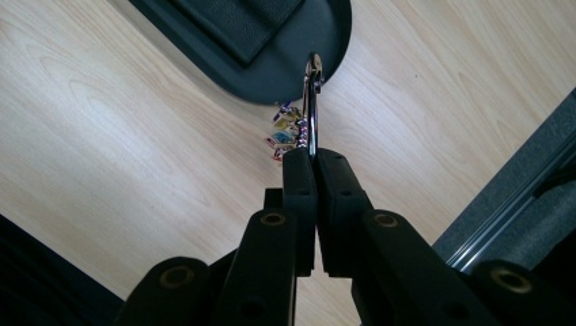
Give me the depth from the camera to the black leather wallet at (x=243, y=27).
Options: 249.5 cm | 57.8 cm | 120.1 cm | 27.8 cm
27.8 cm
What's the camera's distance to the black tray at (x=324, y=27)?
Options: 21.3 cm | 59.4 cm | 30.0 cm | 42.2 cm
30.0 cm
